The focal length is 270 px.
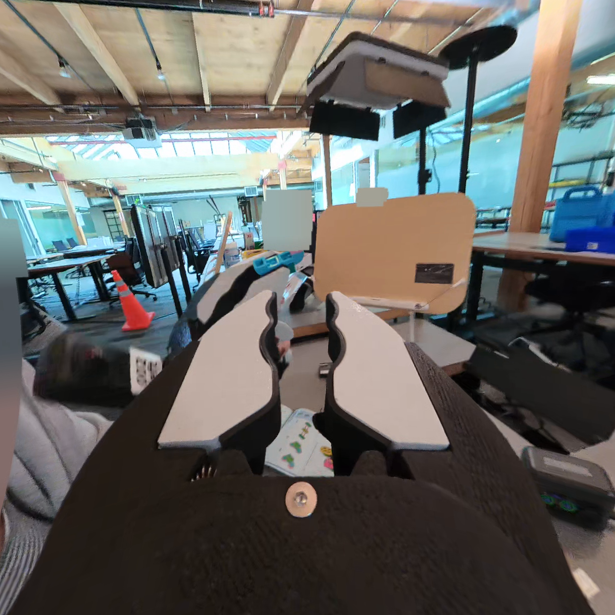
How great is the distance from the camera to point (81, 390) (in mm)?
171

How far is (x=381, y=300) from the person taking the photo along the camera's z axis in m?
0.588

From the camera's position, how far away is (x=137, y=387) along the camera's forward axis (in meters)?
0.203

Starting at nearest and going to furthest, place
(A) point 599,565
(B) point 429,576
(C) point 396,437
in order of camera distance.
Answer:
(B) point 429,576 → (C) point 396,437 → (A) point 599,565

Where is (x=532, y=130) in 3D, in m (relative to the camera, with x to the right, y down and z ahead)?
(1.812, -1.427, 2.244)

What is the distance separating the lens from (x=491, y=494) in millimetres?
54

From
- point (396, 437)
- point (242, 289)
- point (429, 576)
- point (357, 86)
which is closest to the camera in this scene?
point (429, 576)

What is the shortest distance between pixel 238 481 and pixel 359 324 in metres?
0.066

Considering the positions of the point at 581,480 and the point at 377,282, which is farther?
the point at 377,282

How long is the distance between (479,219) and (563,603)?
565.4 cm

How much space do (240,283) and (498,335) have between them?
8.133 feet

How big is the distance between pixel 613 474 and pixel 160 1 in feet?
13.375

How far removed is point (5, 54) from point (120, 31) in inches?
64.16

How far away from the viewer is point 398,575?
1.61 inches

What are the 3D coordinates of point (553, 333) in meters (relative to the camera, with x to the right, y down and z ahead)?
(1.713, 0.184, 1.919)

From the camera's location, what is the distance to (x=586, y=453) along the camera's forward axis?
392 mm

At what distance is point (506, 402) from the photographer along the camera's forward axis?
1.966ft

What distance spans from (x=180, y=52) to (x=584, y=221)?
524.8cm

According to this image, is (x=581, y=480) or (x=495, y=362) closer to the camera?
(x=581, y=480)

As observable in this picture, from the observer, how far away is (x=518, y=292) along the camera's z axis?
2481 millimetres

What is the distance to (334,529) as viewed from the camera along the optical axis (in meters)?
0.046

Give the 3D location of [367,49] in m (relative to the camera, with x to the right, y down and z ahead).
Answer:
(0.113, -0.493, 0.528)

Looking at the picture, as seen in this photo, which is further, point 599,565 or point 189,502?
point 599,565
